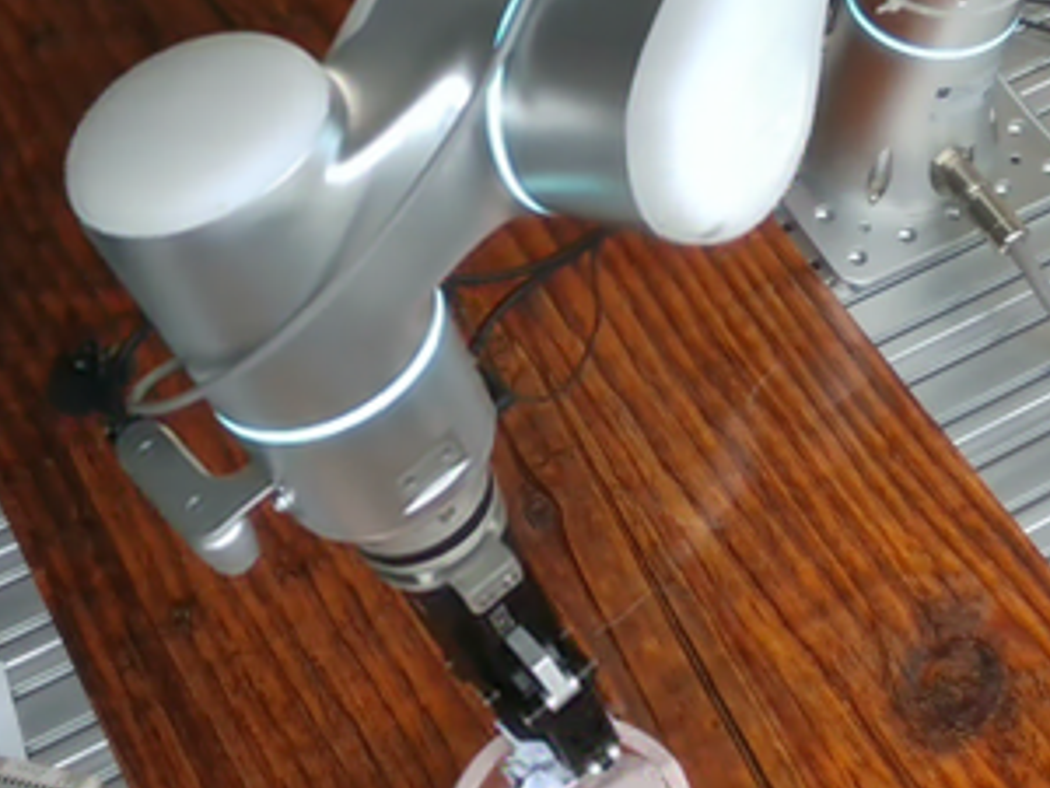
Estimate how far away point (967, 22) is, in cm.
108.4
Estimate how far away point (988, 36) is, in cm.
110.5
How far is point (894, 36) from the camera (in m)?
1.11
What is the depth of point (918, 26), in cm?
109.1
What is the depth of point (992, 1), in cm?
107.1
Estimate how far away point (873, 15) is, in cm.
111.0
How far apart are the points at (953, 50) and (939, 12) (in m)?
0.04
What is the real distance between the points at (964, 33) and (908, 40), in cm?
3.7
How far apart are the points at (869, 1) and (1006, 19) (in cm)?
9.3
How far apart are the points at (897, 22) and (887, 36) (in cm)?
1.7
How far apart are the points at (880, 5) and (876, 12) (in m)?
0.008
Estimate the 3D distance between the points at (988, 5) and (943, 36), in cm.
3.7
